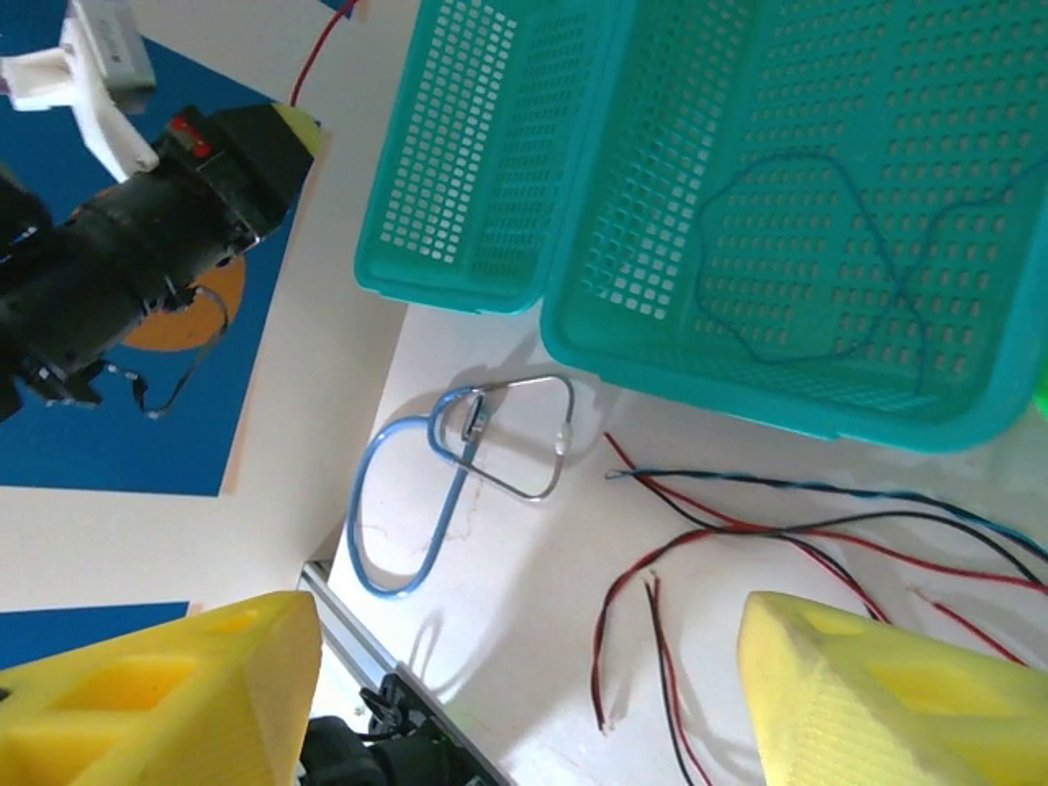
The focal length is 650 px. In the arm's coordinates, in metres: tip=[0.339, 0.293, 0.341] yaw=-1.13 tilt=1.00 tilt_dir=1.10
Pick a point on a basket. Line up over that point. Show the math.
Basket: at (770, 208)
Going straight down, the gripper lands at: (972, 581)
Gap right in the picture: about -0.078 m
Gap up in the picture: about 0.237 m
Picture right, in the arm's axes = (cos(yaw), sin(yaw)) = (cos(-1.13), sin(-1.13)) = (0.427, -0.904)
Picture up, in the arm's axes = (-sin(yaw), cos(yaw)) = (0.904, 0.427)
Move = gap right * picture right + gap up * picture up = -0.078 * (0.427, -0.904) + 0.237 * (0.904, 0.427) = (0.181, 0.172) m
Goal = tip + move = (0.339, 0.293) + (0.181, 0.172) = (0.520, 0.465) m
Distance to move = sqrt(0.181^2 + 0.172^2) = 0.250 m
Lined up before the move (within 0.02 m)? 0.250 >= 0.02, so no
